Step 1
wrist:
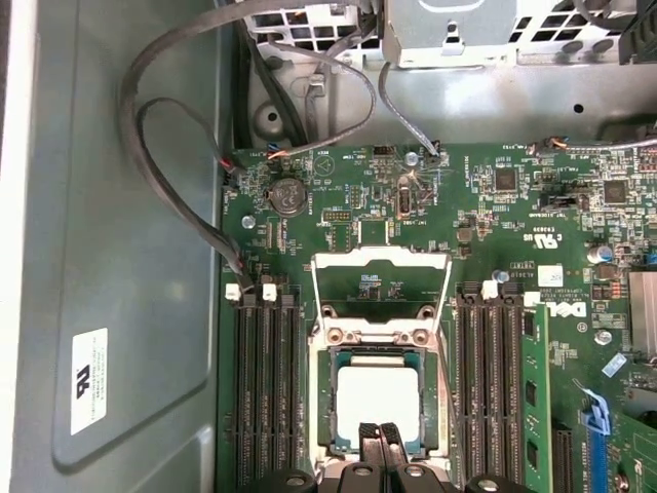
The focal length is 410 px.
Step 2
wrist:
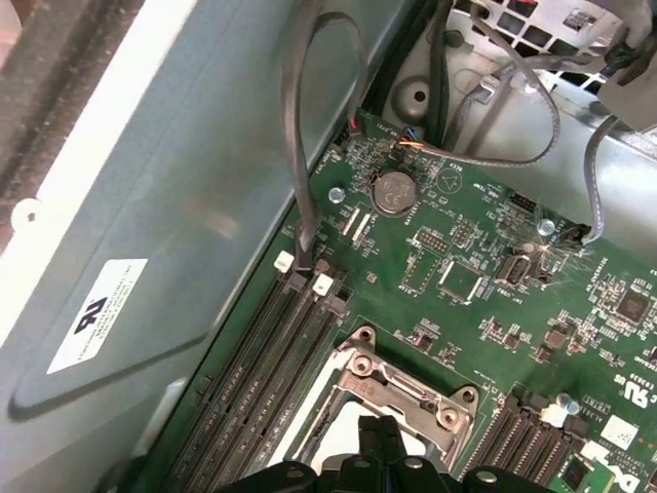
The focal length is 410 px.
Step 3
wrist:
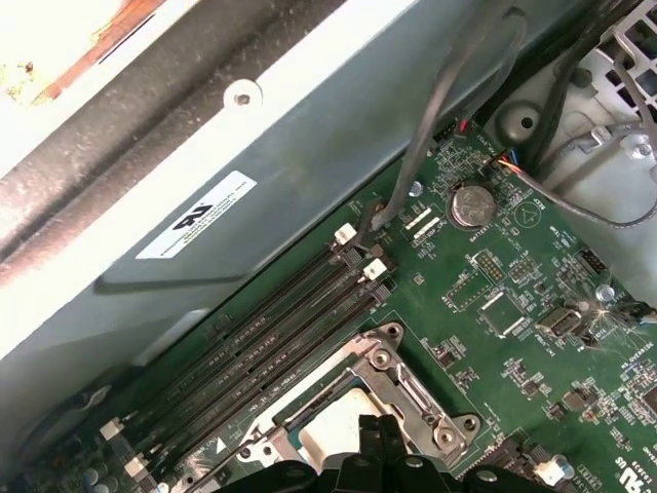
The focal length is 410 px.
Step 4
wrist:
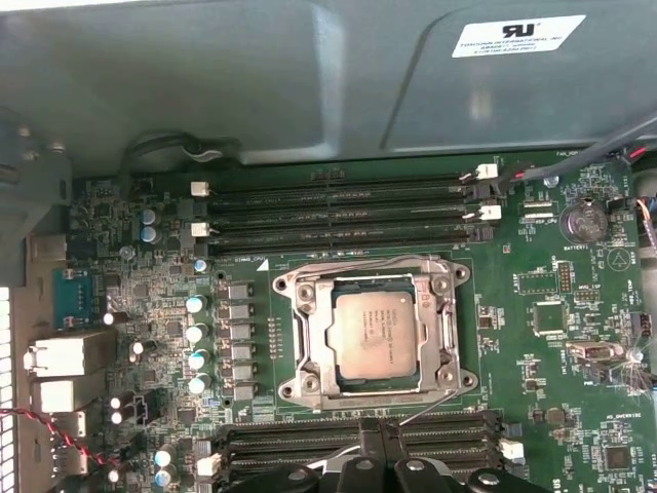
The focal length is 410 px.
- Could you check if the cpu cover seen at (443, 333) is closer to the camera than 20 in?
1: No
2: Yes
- 2
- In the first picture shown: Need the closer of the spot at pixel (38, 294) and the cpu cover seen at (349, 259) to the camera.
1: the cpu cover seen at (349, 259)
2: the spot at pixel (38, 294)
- 2
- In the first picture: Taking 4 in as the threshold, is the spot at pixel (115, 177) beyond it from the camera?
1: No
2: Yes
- 2
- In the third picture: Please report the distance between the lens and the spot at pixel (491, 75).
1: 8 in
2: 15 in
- 1
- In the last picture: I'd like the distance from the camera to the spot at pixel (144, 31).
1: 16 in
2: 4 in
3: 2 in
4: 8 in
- 2
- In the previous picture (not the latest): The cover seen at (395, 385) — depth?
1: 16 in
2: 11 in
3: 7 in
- 3
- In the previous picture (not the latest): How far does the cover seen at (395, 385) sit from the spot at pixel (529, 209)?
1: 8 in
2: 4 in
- 2
